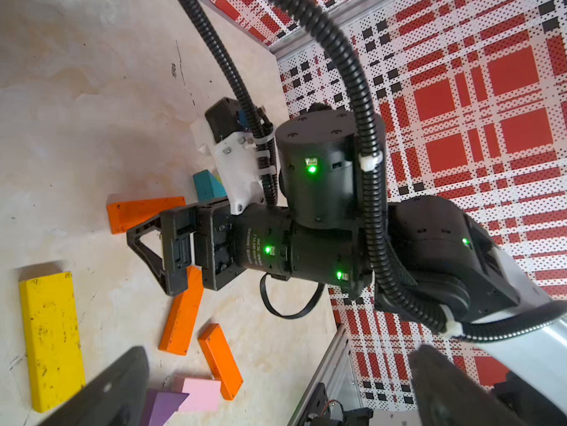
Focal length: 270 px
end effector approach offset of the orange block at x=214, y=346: 0.165 metres
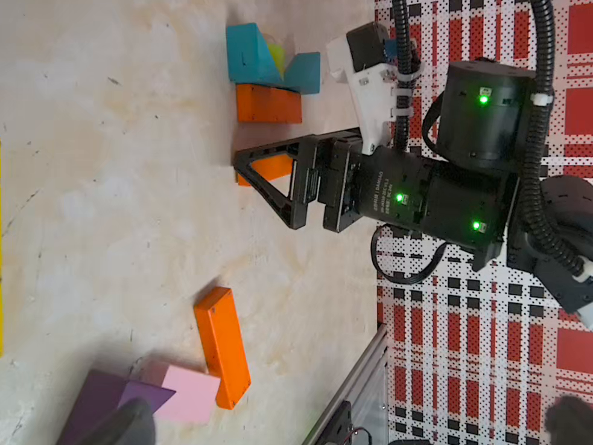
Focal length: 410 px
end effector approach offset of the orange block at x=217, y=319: 0.165 metres
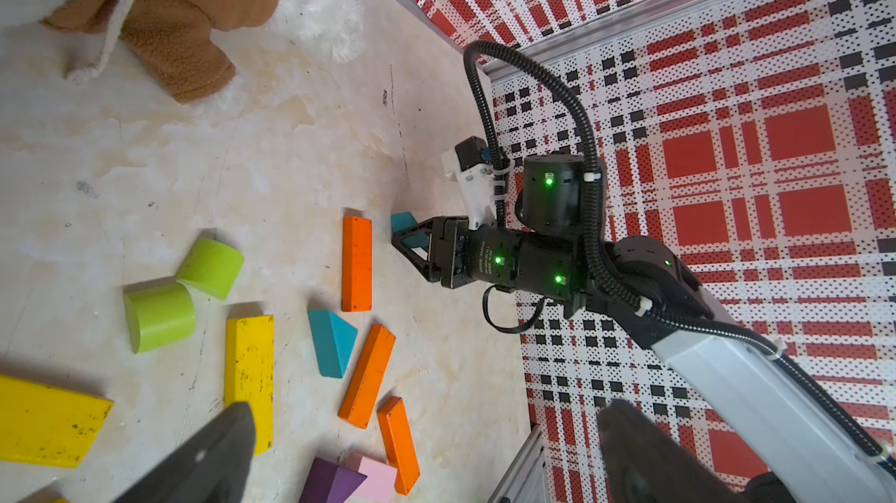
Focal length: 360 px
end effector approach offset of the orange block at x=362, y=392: 0.172 metres
